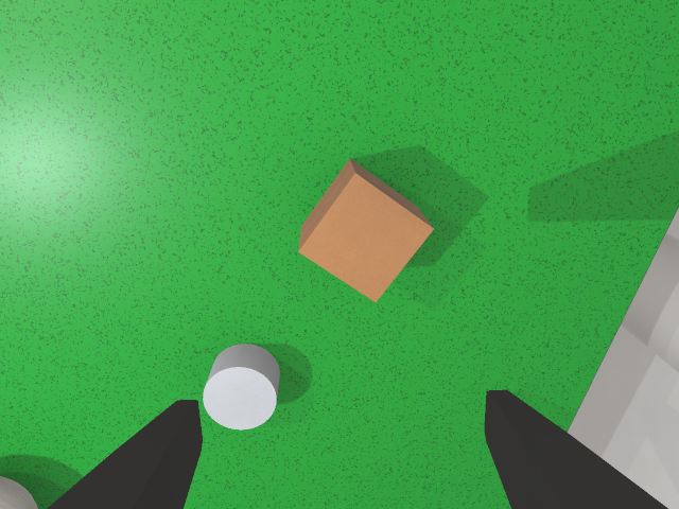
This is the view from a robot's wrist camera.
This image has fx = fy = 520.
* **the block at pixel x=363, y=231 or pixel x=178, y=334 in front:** The block at pixel x=363, y=231
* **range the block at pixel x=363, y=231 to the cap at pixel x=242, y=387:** 91 mm
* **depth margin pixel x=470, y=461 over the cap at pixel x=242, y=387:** 43 mm
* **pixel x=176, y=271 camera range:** 232 mm
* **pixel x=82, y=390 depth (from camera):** 250 mm
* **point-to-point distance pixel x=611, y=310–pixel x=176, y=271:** 202 mm
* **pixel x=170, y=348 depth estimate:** 244 mm
